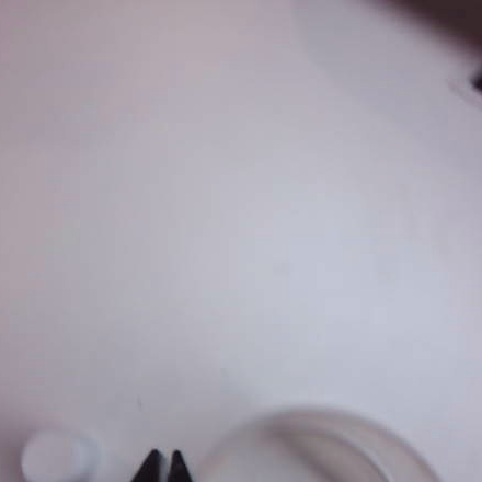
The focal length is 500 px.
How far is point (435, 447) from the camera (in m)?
0.339
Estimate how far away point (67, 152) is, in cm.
45.5
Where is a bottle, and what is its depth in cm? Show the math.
Location: (57, 460)
Edge pixels: (20, 461), (99, 461)
Apparent size = 99 - 20 = 79 px
Real size ≈ 5.4 cm
Depth = focal length * real size / apparent size = 500 * 5.4 / 79 = 34.2 cm
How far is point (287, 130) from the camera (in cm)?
45.2
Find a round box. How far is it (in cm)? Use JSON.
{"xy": [334, 471], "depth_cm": 33.7}
